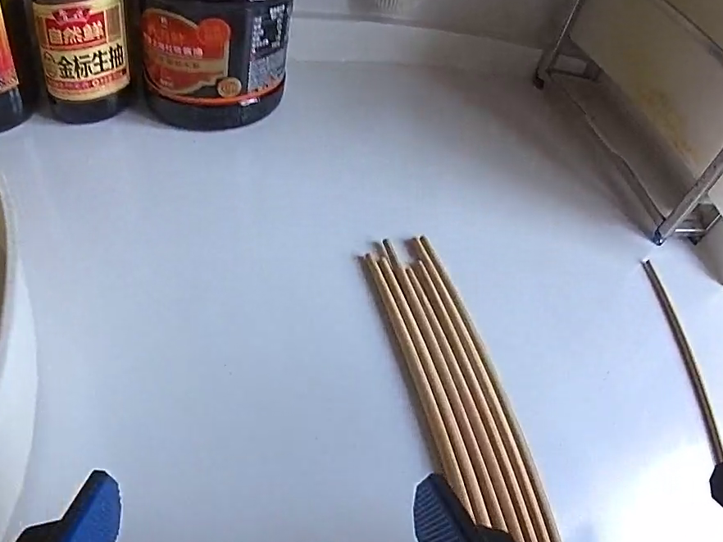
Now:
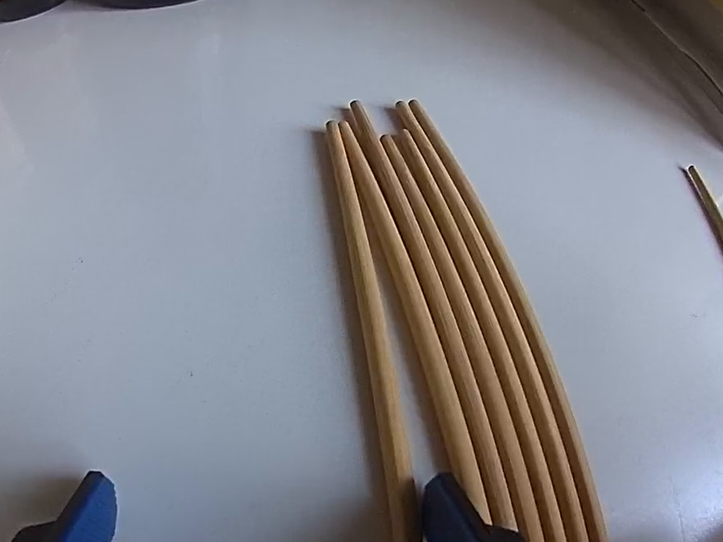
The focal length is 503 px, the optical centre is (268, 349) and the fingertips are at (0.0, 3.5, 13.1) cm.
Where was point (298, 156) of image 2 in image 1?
[336, 273]
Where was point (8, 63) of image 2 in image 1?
[68, 164]
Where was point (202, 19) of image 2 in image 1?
[243, 143]
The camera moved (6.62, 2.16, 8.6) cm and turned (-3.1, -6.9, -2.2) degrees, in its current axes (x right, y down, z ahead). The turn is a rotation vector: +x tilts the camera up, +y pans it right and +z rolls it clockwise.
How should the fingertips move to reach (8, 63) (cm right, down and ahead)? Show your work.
Match in image 1: (68, 164)
Lens distortion: too large to triangulate
Depth by eye ≈ 20.7 cm
Right of the camera ≈ -13.6 cm
Down from the camera ≈ -15.0 cm
Offset = (right, down, depth) - fingertips = (-13.6, -15.0, 20.7) - (0.0, 3.5, 13.1) = (-13.6, -18.5, 7.6) cm
Would the fingertips close on that exact spot? no
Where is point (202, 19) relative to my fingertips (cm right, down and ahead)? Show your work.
Match in image 1: (243, 143)
Lens distortion: too large to triangulate
Depth by eye ≈ 21.4 cm
Right of the camera ≈ -3.3 cm
Down from the camera ≈ -16.7 cm
Offset = (right, down, depth) - fingertips = (-3.3, -16.7, 21.4) - (0.0, 3.5, 13.1) = (-3.3, -20.2, 8.3) cm
Would the fingertips close on that exact spot? no
